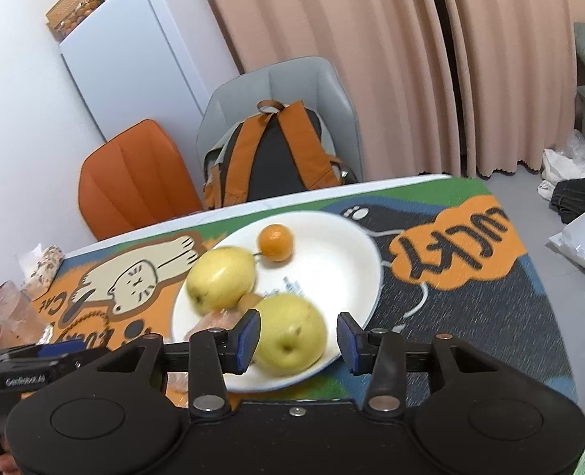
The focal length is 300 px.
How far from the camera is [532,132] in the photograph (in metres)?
1.180

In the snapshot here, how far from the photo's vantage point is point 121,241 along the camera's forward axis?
56.6 cm

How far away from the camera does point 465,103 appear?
46.07 inches

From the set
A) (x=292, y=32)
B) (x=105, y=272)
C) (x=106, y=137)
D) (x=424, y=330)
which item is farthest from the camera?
(x=292, y=32)

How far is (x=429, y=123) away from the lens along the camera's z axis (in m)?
1.297

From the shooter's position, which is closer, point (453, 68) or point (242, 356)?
point (242, 356)

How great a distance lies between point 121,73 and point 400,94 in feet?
4.031

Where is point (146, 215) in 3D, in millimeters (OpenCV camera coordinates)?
(-584, -91, 1092)

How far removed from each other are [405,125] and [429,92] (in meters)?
0.217

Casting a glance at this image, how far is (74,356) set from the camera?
0.185 m

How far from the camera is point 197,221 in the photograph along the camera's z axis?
0.500 meters

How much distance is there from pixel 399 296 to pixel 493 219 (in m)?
0.151

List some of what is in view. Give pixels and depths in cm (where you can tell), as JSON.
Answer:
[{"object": "small brown fruit", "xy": [249, 301]}, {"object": "white plate", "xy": [336, 253], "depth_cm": 29.7}]

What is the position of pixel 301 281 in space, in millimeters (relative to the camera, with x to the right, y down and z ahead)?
(9, 45, 303)

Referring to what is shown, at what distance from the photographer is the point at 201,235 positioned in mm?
458

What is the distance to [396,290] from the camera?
264mm

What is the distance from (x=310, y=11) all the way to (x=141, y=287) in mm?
1317

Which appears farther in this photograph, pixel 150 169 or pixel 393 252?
pixel 150 169
